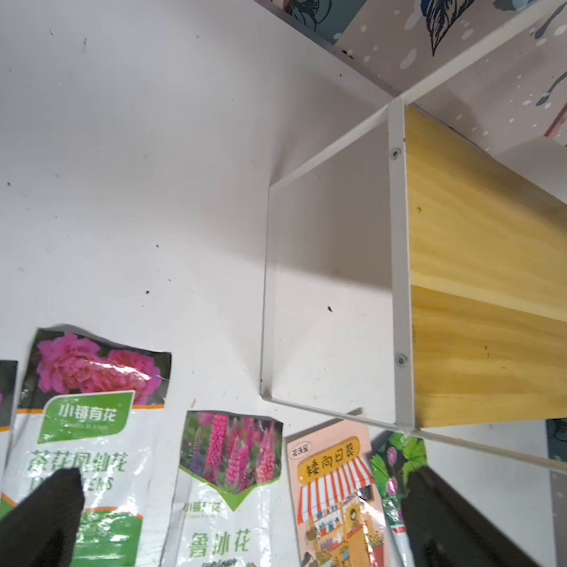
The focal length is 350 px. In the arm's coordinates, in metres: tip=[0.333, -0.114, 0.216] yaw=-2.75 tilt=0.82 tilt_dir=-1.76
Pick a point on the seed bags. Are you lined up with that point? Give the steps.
Seed bags: pixel (86, 410)
Going straight down, the gripper lands at: (111, 401)
Error right in the picture ≈ -0.016 m
Error up in the picture ≈ -0.005 m
Picture right, in the arm's axes = (cos(yaw), sin(yaw)) = (cos(-2.75), sin(-2.75)) = (-0.924, -0.382)
Picture up, in the arm's axes = (-sin(yaw), cos(yaw)) = (0.382, -0.924)
Move = error right · picture right + error up · picture up = -0.016 · (-0.924, -0.382) + (-0.005) · (0.382, -0.924) = (0.013, 0.011) m
Target = tip + move = (0.333, -0.114) + (0.013, 0.011) = (0.346, -0.103) m
Distance to move = √(0.013² + 0.011²) = 0.017 m
Lined up (within 0.02 m)? 0.017 < 0.02, so yes
